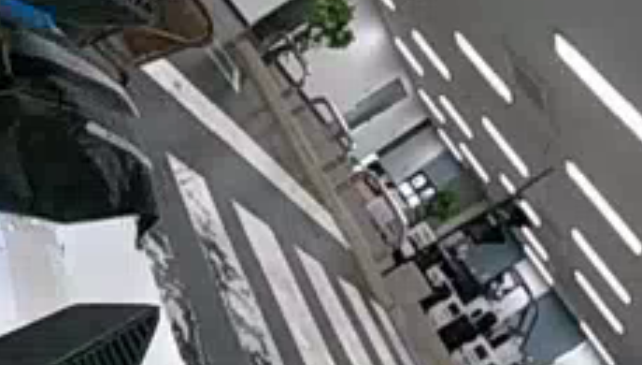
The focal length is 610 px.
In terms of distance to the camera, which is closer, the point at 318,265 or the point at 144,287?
the point at 144,287

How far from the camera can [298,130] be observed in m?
7.70

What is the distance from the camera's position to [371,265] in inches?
281.44

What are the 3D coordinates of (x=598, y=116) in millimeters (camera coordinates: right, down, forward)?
(2335, -554, 4924)

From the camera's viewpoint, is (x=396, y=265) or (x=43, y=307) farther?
(x=396, y=265)

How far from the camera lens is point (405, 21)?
23.623 ft

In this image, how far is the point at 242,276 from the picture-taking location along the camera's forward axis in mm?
3366

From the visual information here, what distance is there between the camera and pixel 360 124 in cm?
775.8

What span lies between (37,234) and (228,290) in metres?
2.58

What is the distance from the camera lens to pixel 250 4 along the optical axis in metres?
7.43

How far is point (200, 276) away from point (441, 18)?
5.25 metres

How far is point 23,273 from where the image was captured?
50.2 centimetres

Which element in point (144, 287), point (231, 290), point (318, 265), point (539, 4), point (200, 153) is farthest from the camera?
point (318, 265)

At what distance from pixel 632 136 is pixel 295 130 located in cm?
417.9

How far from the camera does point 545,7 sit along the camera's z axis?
455.7 centimetres

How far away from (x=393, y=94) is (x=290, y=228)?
10.612 feet

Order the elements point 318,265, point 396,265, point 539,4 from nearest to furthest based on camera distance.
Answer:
point 539,4, point 318,265, point 396,265

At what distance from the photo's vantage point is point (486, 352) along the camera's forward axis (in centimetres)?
905.3

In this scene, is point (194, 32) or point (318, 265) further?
point (318, 265)

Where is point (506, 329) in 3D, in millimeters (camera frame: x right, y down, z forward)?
(2803, 2220, 9067)

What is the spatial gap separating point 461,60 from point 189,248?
491.5 cm

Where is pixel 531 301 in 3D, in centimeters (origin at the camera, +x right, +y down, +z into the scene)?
(320.6, 181.1, 909.1)

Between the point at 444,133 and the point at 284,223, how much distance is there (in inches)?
135.76
